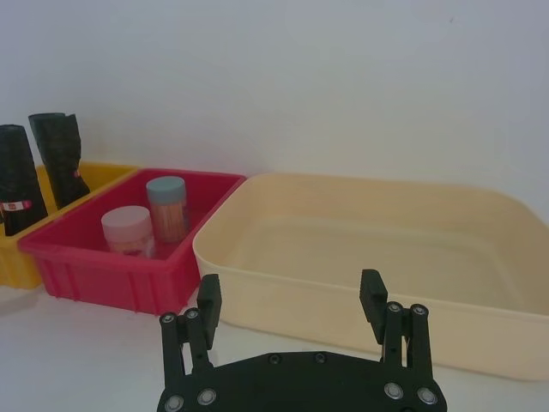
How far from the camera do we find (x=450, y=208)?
46.0 cm

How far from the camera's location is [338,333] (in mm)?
307

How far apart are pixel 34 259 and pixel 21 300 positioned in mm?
46

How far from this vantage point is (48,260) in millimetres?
340

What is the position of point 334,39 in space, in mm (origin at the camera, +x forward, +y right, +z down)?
(425, 75, -211)

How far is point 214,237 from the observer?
38.2 cm

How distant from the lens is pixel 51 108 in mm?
567

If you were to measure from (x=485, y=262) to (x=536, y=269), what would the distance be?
0.239ft

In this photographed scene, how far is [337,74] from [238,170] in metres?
0.210

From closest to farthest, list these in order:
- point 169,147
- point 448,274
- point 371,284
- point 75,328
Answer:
point 371,284 < point 75,328 < point 448,274 < point 169,147

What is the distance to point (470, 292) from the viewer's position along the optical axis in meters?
0.387

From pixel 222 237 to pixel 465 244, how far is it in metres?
0.328

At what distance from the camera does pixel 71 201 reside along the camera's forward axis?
499 mm

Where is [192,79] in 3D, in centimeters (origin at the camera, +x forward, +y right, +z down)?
(49.8, -12.4, -18.8)

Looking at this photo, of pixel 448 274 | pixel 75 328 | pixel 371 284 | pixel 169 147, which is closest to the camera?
pixel 371 284

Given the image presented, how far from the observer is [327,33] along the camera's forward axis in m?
0.425

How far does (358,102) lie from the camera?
0.451 m

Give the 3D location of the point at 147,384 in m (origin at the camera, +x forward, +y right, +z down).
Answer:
(0.288, -0.110, 0.154)

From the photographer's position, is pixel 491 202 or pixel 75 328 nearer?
pixel 75 328

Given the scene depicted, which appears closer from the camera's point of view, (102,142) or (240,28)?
(240,28)

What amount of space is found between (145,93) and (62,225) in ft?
0.808

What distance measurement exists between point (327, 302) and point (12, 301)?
339mm

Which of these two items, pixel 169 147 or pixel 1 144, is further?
pixel 169 147
